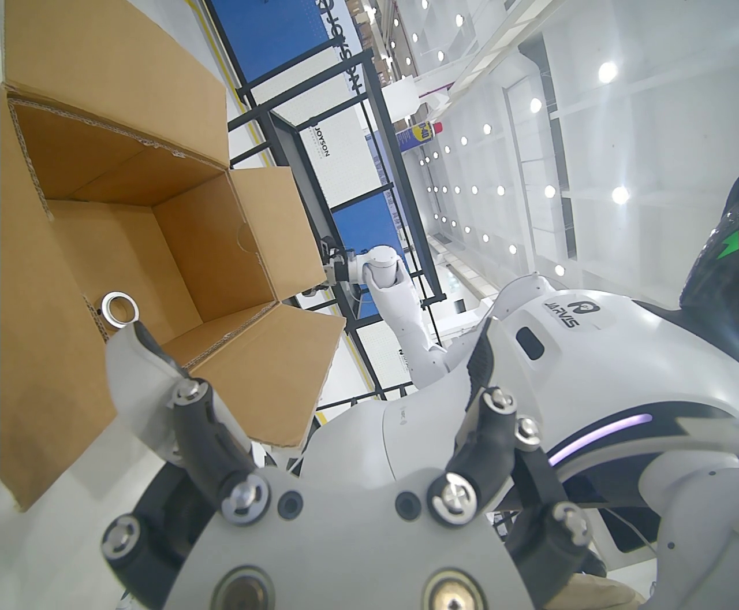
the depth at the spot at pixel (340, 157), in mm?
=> 2924 mm.
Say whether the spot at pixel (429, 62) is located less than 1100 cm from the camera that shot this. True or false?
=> True.
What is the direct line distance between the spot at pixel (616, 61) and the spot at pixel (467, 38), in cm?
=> 216 cm.
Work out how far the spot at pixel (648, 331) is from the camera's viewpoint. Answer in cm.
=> 29 cm.
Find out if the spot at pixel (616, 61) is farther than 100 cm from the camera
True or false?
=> True.
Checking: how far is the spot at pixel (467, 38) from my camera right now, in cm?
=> 402 cm.
